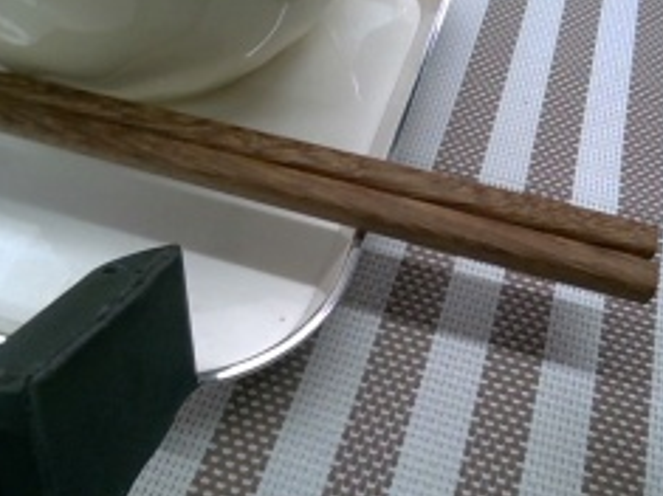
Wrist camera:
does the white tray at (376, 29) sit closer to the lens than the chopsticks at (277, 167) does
No.
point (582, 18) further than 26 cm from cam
No.
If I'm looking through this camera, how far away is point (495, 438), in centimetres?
11.2 cm.
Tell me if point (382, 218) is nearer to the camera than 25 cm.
Yes.
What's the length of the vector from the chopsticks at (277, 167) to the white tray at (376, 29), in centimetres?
7.3 cm.
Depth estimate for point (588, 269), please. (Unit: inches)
4.1 in.
